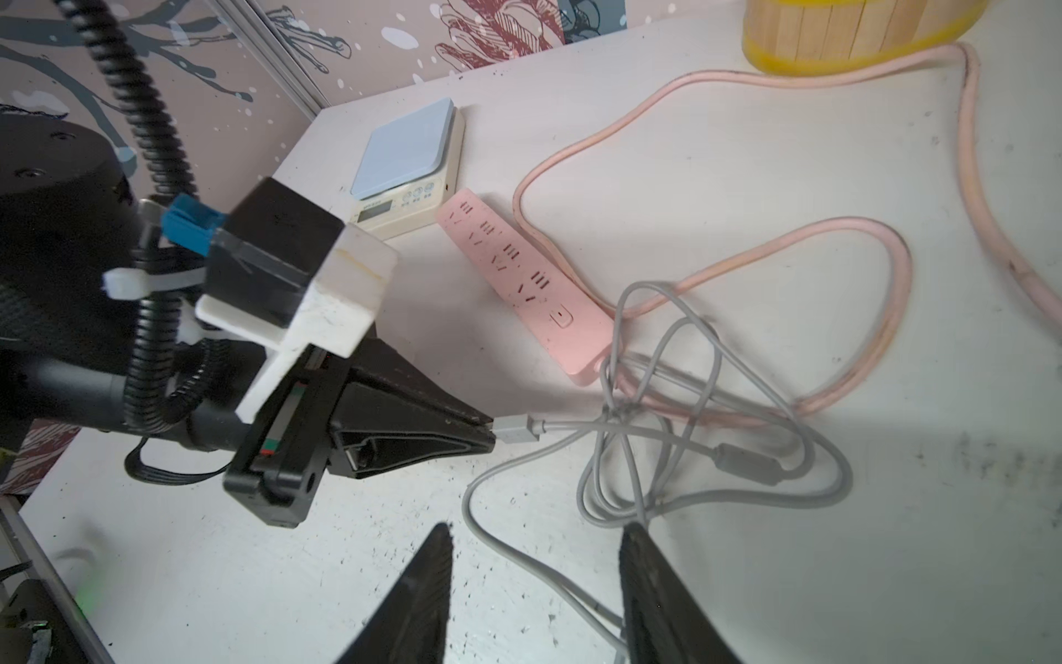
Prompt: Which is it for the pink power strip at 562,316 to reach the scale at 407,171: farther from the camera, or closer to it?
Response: Farther.

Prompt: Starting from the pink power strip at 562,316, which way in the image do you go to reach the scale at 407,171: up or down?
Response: Up.

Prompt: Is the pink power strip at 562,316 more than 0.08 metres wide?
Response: No.

